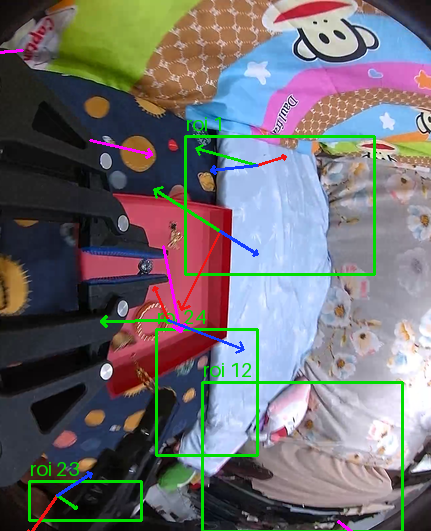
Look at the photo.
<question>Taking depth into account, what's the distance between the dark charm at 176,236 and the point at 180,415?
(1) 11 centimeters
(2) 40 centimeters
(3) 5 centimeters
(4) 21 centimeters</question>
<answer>2</answer>
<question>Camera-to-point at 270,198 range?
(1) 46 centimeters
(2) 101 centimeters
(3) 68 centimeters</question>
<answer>1</answer>
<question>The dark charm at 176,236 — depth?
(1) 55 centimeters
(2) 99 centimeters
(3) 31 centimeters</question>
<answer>3</answer>
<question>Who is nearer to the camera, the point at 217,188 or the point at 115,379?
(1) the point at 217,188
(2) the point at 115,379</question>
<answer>2</answer>
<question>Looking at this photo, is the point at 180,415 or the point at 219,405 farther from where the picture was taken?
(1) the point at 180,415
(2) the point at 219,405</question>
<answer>2</answer>
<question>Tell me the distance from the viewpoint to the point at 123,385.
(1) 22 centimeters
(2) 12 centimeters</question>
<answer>1</answer>
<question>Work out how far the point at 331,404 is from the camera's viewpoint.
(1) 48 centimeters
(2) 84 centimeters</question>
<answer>2</answer>
